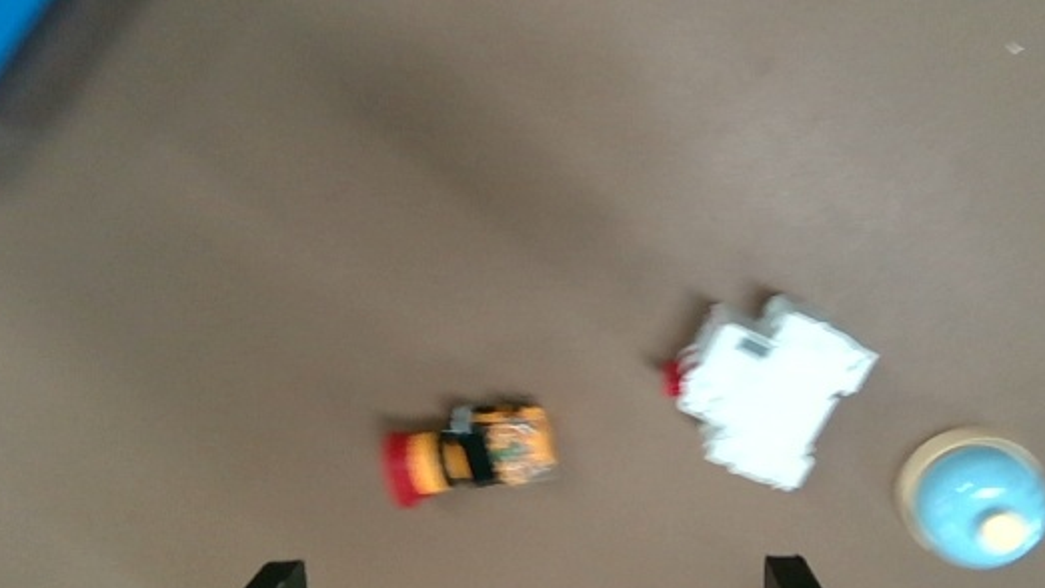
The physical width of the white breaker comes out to 6.7cm.
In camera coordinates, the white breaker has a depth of 33.9cm.
